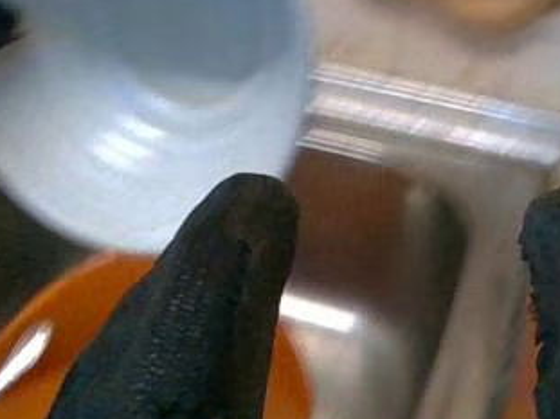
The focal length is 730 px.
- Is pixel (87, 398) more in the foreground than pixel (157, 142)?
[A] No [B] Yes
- [B] Yes
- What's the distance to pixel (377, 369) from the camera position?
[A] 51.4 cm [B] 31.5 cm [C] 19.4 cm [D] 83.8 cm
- [A] 51.4 cm
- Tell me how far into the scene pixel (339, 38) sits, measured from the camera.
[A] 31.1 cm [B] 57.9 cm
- [B] 57.9 cm
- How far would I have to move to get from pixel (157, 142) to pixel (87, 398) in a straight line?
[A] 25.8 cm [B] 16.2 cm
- [A] 25.8 cm
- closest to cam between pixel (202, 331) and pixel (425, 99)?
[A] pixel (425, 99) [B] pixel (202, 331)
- [B] pixel (202, 331)
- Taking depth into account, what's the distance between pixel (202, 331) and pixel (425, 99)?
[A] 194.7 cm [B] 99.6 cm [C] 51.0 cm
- [C] 51.0 cm
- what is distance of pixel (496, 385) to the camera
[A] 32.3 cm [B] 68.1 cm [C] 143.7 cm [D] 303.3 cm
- [A] 32.3 cm
